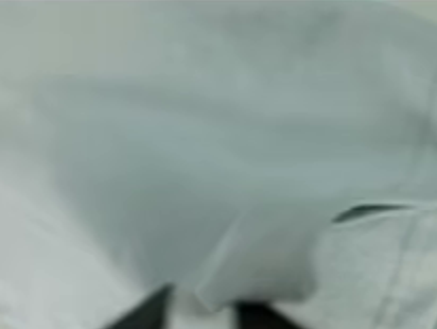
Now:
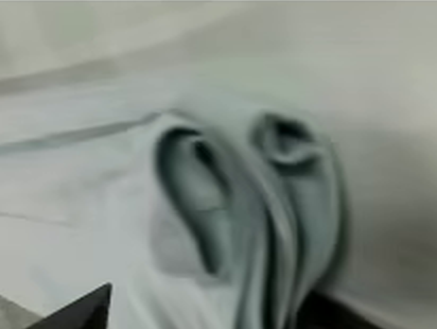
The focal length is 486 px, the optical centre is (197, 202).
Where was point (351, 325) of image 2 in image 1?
on the gripper
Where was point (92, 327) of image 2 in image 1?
on the gripper
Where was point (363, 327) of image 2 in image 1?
on the gripper
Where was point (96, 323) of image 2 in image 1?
on the gripper
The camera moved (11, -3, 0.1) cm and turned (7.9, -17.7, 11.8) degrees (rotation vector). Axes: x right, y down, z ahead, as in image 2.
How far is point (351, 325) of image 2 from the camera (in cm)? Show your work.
Same point in image 1: it moves with the camera, so can't triangulate
Depth ≈ 15.1 cm
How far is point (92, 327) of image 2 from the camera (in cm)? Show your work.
Same point in image 1: it moves with the camera, so can't triangulate
Depth ≈ 16.8 cm
